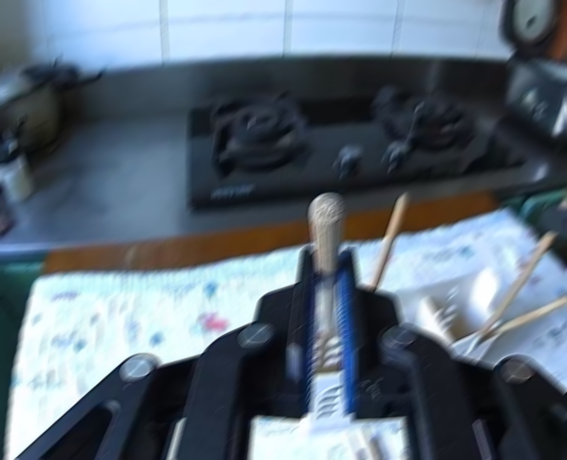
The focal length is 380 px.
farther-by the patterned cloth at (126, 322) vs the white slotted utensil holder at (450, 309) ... 4 inches
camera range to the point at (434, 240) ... 22 inches
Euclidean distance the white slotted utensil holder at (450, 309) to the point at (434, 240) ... 9 inches
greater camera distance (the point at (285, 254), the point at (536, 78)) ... The point at (536, 78)
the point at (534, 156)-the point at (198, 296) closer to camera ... The point at (198, 296)
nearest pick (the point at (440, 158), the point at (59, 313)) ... The point at (59, 313)
